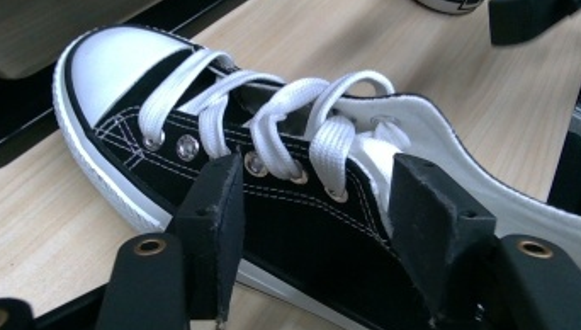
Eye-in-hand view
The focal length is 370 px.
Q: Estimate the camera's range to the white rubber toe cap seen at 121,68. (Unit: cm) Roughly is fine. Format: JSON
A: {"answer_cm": 16}
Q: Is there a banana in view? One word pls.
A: No
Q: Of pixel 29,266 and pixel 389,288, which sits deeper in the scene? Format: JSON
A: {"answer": "pixel 29,266"}
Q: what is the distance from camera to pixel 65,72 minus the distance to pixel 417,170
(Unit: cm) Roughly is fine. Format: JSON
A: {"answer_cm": 8}
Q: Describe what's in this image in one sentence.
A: A black canvas sneaker with white laces and a white toe cap sits on a light wood-look surface, with black gripper fingers in front of it.
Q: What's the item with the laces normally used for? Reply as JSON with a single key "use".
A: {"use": "worn on the foot for walking and everyday wear"}
